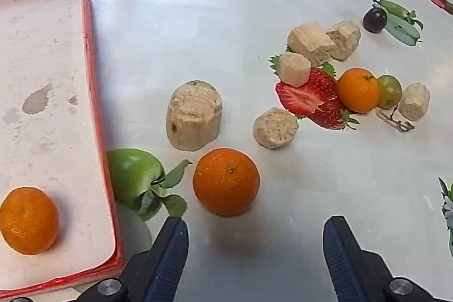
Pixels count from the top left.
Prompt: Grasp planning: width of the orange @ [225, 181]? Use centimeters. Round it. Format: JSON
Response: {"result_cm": 4}

